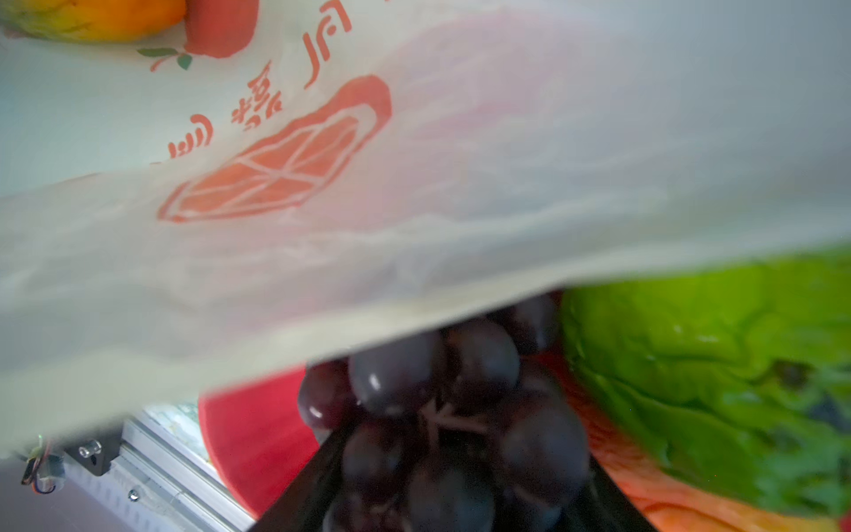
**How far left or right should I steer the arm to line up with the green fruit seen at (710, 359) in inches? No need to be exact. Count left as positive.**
-2

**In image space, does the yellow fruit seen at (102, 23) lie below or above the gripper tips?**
above

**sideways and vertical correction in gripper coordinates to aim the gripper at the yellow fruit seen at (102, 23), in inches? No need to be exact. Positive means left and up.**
5, 4

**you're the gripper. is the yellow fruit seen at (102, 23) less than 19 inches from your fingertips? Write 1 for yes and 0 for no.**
1

